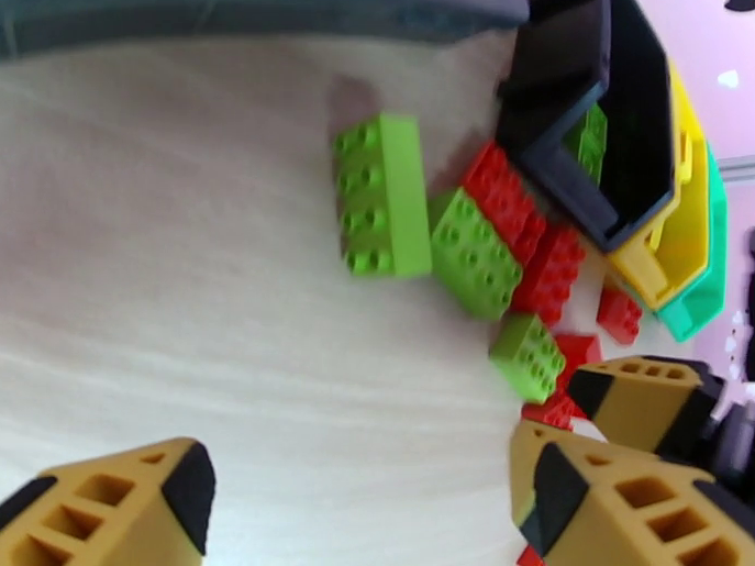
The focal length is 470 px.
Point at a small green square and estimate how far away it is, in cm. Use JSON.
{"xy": [525, 355], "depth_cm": 23.9}
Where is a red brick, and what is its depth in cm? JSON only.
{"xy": [506, 197], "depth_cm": 23.5}
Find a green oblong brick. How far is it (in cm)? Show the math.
Position in the image: (379, 195)
Edges: (374, 116), (388, 276)
Size in pixels = √((388 − 374)² + (276 − 116)²) = 161 px
Actual size ≈ 6.3 cm
Depth = focal length × actual size / size in pixels = 470 × 6.3 / 161 = 18.4 cm
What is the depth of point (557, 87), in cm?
22.6
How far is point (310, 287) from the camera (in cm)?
18.8
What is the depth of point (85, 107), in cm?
13.7
